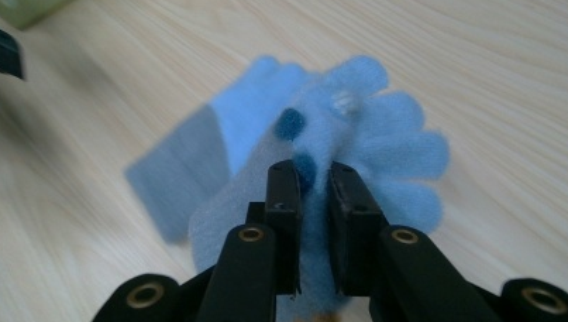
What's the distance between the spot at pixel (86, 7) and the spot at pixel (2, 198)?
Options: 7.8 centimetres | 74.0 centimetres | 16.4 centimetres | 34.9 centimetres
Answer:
16.4 centimetres
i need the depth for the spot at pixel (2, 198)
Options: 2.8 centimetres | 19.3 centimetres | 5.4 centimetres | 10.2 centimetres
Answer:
19.3 centimetres
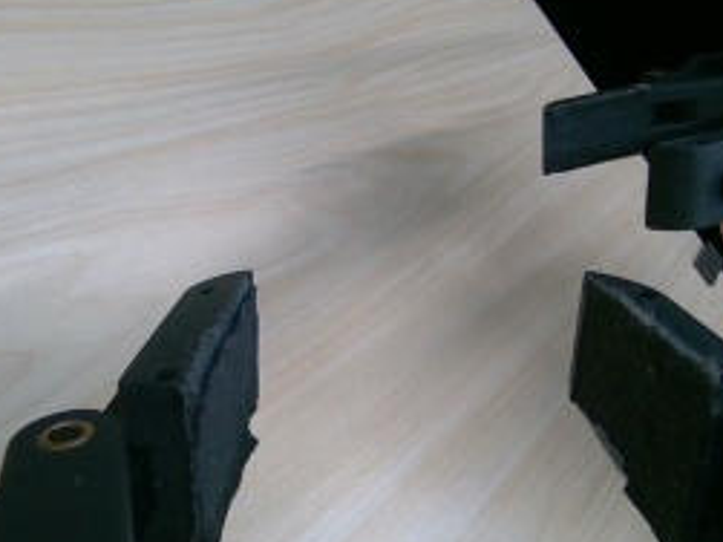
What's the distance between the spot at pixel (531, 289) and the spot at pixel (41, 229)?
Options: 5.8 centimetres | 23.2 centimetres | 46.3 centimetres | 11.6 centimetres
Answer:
23.2 centimetres
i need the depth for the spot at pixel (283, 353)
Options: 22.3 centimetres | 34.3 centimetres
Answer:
22.3 centimetres
